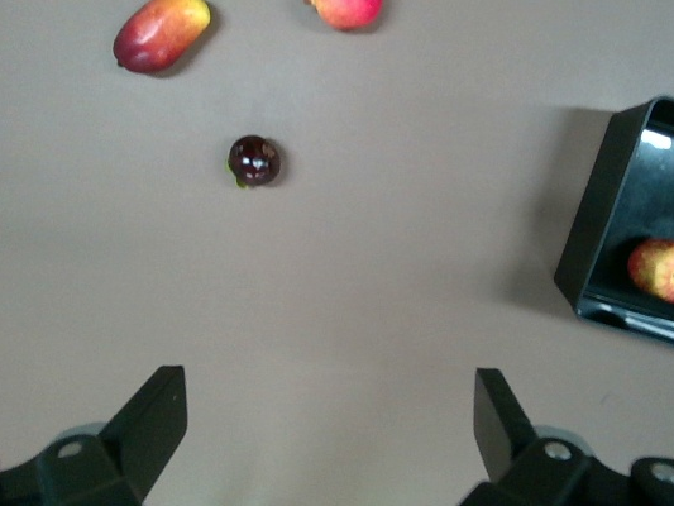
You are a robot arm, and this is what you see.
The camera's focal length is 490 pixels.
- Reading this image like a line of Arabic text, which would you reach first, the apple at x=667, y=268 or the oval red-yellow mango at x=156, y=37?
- The apple.
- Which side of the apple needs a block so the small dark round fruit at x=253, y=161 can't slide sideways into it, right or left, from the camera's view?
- Left.
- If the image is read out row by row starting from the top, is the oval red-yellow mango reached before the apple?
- Yes.
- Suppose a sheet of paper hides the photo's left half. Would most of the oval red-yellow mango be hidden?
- Yes.
